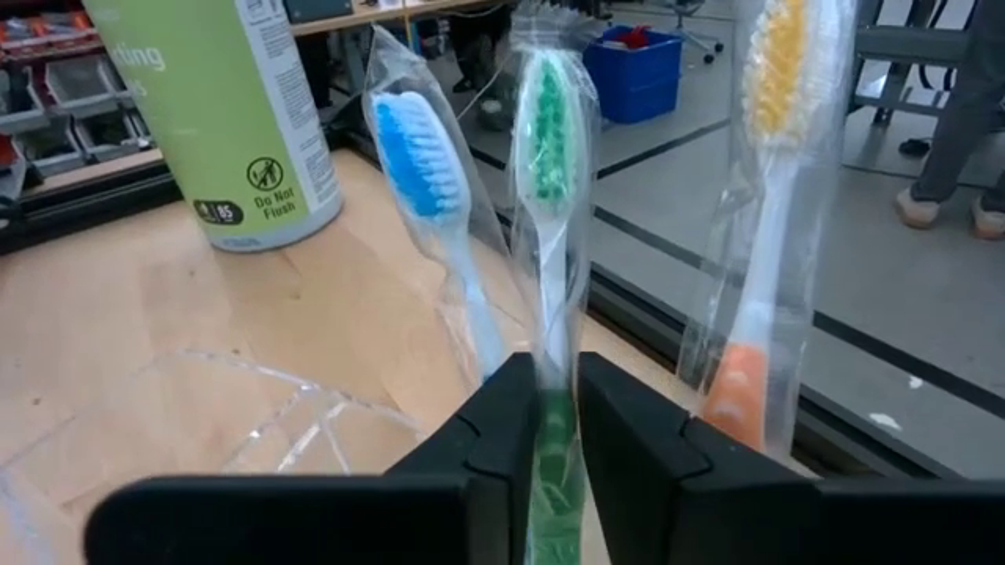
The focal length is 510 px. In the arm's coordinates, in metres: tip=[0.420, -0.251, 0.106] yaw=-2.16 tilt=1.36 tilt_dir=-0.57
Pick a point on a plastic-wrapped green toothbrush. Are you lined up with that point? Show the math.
Plastic-wrapped green toothbrush: at (547, 189)
Where the gripper would land, going straight down: (554, 370)
Error right in the picture ≈ 0.001 m
Error up in the picture ≈ 0.014 m
Picture right, in the arm's axes = (cos(yaw), sin(yaw)) = (cos(-2.16), sin(-2.16)) = (-0.556, -0.831)
Picture up, in the arm's axes = (-sin(yaw), cos(yaw)) = (0.831, -0.556)
Move = error right × picture right + error up × picture up = 0.001 × (-0.556, -0.831) + 0.014 × (0.831, -0.556) = (0.011, -0.009) m
New position = tip + move = (0.420, -0.251) + (0.011, -0.009) = (0.431, -0.260) m
Distance to move = √(0.011² + (-0.009)²) = 0.014 m
Lined up (within 0.02 m)? 0.014 < 0.02, so yes
